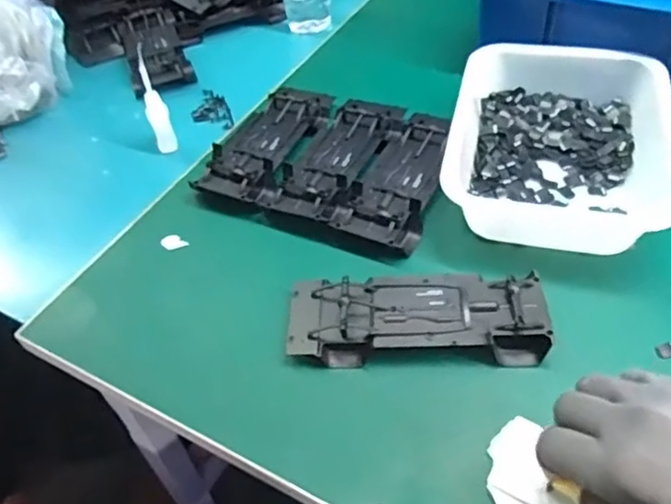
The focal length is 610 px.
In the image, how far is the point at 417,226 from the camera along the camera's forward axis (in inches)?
21.33

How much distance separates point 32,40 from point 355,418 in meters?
0.587

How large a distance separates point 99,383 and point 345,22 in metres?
0.571

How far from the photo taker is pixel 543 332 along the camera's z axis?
44.3cm

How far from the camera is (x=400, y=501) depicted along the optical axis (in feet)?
1.295

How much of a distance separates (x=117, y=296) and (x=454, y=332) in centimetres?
29.3

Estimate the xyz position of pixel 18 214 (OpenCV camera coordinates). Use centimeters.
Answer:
(-32.6, -3.8, 63.1)

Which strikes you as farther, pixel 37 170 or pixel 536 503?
pixel 37 170

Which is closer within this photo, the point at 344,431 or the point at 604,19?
the point at 344,431

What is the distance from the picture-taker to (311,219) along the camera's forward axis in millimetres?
547

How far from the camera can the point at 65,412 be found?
0.762 m

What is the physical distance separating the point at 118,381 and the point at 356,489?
0.206 metres

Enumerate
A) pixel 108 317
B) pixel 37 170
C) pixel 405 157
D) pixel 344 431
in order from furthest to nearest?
pixel 37 170
pixel 405 157
pixel 108 317
pixel 344 431

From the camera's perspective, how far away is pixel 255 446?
42.5 cm

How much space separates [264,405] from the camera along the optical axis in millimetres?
453

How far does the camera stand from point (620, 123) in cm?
60.2

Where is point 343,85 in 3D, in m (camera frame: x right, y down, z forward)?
(0.009, -0.200, 0.736)

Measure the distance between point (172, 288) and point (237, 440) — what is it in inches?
6.68

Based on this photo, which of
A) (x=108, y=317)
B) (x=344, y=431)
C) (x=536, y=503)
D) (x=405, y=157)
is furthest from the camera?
(x=405, y=157)

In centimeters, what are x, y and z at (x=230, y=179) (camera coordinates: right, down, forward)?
(-10.0, -6.9, 58.5)

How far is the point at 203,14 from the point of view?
82.5cm

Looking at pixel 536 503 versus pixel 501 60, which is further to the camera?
pixel 501 60

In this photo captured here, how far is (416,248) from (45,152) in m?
0.447
